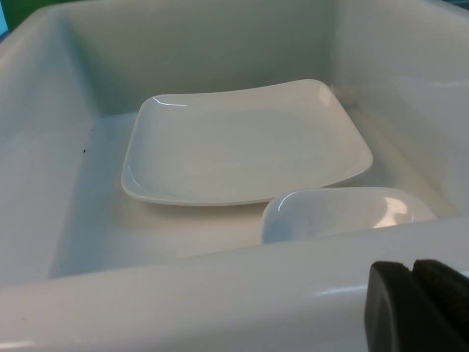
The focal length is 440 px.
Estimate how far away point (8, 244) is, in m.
0.313
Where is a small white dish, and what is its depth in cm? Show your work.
Pixel: (228, 148)
Endpoints: (125, 158), (358, 132)
Apparent size = sqrt((358 - 125)^2 + (158 - 132)^2) = 234 px
True size ≈ 26.0 cm
Depth = focal length * true size / apparent size = 440 * 26.0 / 234 = 48.9 cm
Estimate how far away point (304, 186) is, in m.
0.430
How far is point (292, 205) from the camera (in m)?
0.382
